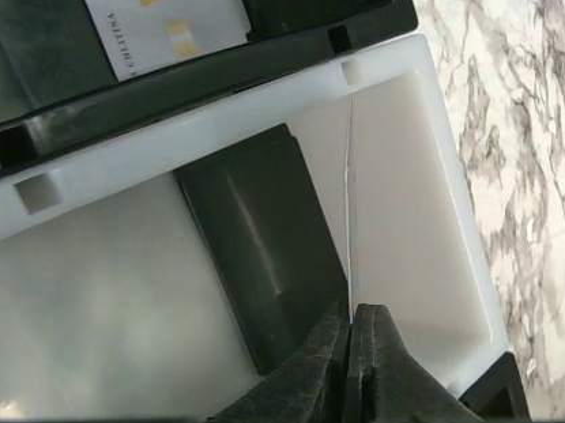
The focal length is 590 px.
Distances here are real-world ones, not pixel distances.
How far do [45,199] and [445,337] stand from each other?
142 mm

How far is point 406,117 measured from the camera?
0.193 meters

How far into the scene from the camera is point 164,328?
0.221m

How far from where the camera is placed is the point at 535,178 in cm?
35.0

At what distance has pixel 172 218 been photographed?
0.224 metres

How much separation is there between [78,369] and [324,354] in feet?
0.423

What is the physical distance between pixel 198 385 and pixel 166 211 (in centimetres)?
6.7

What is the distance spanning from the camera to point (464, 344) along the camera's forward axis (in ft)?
0.669

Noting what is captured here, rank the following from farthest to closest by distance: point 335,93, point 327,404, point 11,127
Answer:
point 335,93 → point 11,127 → point 327,404

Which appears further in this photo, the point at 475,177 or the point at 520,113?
the point at 520,113

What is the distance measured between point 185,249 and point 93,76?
0.217ft

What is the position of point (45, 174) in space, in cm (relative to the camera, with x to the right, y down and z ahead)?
(-4.7, -0.7, 12.8)

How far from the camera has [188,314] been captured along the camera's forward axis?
226 millimetres

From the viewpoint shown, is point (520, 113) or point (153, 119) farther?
point (520, 113)

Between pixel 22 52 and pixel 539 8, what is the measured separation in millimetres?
296

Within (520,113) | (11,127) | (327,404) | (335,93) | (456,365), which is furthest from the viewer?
(520,113)

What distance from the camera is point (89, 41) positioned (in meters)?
0.210

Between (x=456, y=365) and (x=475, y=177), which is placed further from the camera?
(x=475, y=177)

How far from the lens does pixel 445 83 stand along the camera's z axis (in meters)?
0.307

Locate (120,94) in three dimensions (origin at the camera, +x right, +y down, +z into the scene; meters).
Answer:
(-0.034, -0.025, 0.137)

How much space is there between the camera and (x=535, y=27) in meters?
0.352

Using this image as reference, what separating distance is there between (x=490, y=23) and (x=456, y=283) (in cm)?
19.2

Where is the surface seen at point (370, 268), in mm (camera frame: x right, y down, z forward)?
(36, 23, 232)
